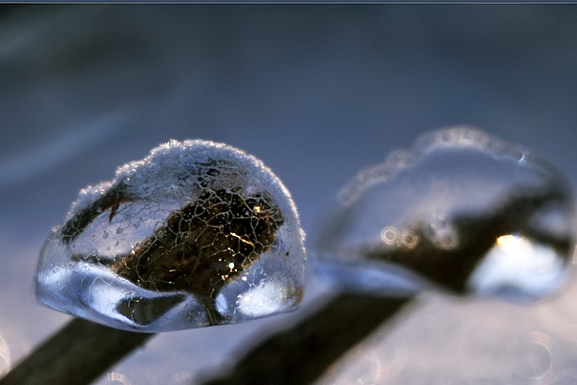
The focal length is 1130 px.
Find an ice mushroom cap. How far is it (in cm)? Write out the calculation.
Position in the image: (177, 243)
Edges: (37, 269), (299, 224)
Apparent size = sqrt((299 - 37)^2 + (269 - 224)^2) = 266 px
Real size: about 1.6 cm
Distance = focal length * real size / apparent size = 1130 * 1.6 / 266 = 6.8 cm
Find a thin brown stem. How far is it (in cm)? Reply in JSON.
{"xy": [301, 354], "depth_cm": 8.8}
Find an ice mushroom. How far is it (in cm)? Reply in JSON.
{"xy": [413, 252], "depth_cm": 8.6}
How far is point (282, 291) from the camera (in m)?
0.070
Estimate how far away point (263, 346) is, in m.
0.088
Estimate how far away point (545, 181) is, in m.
0.087
